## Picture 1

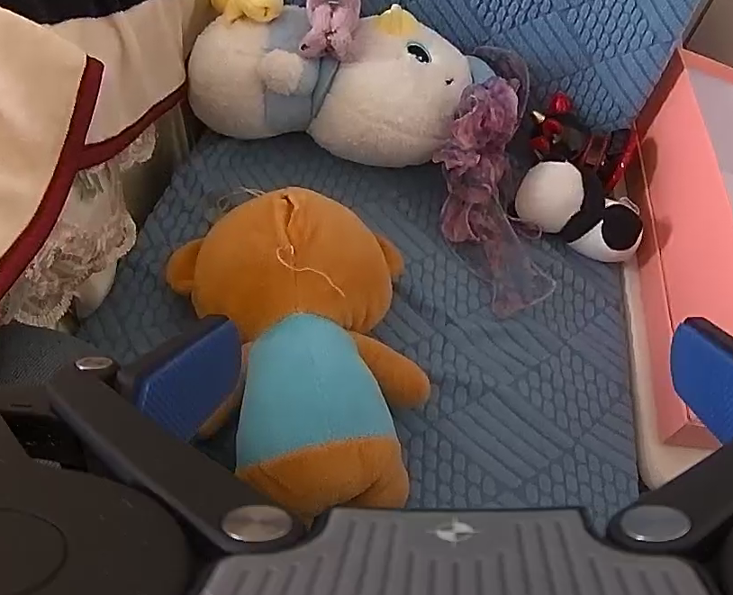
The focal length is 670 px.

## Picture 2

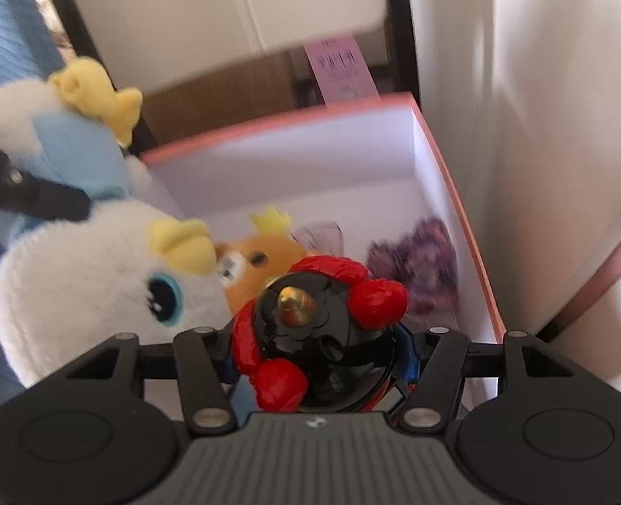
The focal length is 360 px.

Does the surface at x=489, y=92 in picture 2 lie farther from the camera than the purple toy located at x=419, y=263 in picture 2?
Yes.
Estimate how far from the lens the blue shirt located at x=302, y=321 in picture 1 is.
It's roughly 37.0 centimeters from the lens.
